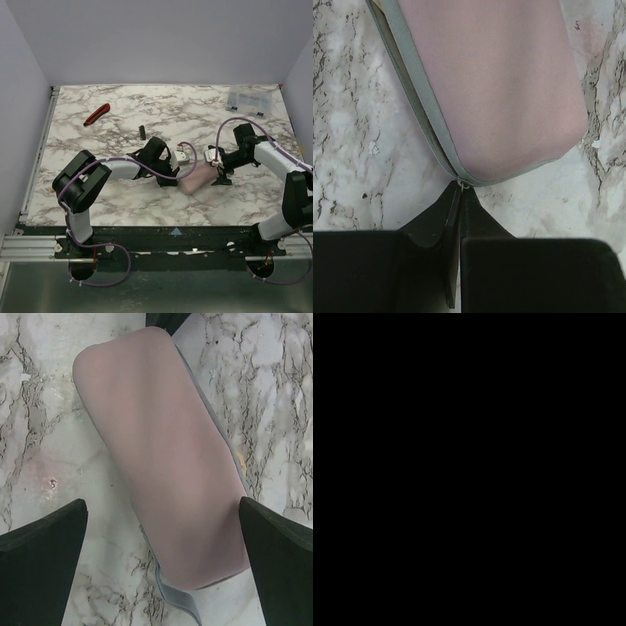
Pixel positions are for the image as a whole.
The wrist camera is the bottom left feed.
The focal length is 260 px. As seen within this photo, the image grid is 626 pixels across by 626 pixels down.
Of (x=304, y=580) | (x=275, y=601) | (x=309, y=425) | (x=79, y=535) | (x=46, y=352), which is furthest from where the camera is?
(x=309, y=425)

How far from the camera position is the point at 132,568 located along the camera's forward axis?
0.685 feet

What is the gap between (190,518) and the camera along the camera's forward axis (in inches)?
5.81

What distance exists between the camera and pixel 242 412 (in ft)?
0.708

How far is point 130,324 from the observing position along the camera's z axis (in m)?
0.205

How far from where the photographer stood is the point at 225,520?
147mm

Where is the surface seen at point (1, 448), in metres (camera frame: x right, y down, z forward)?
(-0.116, -0.016, 0.198)

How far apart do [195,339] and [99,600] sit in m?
0.226

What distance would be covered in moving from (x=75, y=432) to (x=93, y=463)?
0.089ft

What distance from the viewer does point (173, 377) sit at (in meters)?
0.154

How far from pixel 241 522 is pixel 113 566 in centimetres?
11.6

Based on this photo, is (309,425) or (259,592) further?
(309,425)

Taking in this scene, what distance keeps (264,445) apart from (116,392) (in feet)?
0.452

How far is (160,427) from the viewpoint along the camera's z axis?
0.151 meters

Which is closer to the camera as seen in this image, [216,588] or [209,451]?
[209,451]

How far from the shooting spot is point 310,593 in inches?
2.74

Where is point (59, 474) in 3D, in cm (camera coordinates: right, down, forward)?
(-7.5, 0.4, 20.2)
